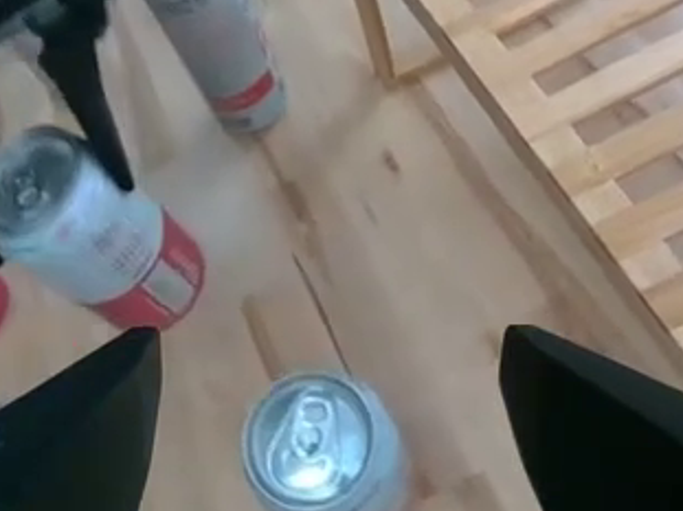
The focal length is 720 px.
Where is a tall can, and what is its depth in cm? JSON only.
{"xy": [323, 450], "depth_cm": 27.7}
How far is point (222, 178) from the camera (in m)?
0.504
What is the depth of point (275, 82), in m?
0.489
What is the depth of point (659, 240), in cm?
22.9
